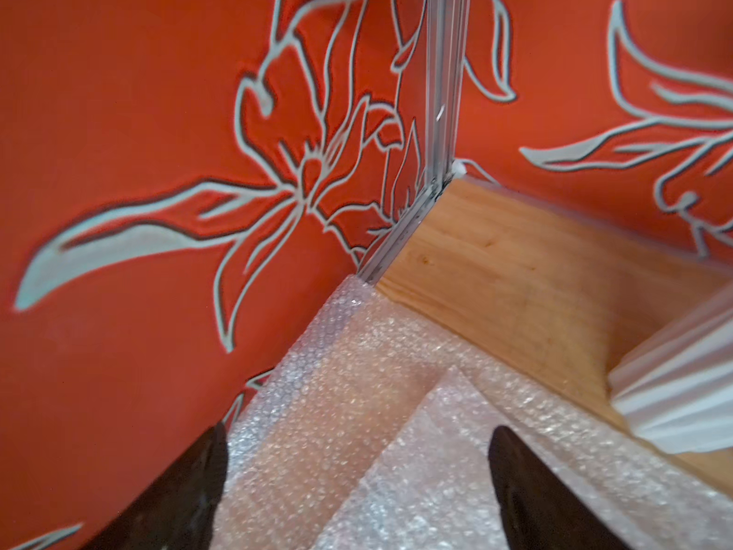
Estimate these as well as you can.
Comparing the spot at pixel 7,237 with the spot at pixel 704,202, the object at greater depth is the spot at pixel 704,202.
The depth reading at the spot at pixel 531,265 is 39 cm.
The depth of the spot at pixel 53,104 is 14 cm.
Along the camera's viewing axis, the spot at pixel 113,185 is 17 cm out.
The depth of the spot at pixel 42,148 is 14 cm.
